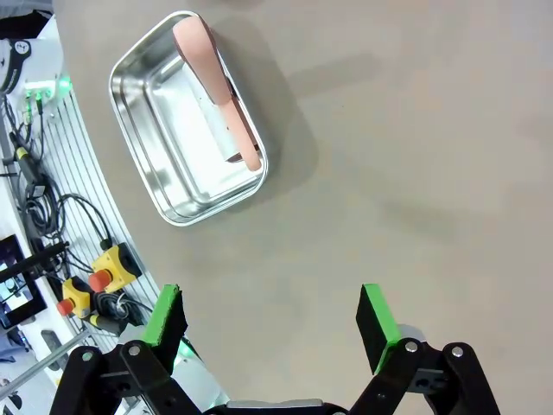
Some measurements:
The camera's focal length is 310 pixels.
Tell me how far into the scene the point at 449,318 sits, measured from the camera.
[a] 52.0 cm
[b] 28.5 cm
[b] 28.5 cm
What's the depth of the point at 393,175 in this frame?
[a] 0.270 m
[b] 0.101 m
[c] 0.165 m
[a] 0.270 m
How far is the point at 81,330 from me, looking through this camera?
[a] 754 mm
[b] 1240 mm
[a] 754 mm
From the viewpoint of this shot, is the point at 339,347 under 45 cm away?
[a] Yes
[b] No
[a] Yes
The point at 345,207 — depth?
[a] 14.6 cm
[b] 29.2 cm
[b] 29.2 cm
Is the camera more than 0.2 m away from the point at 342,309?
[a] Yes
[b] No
[a] Yes
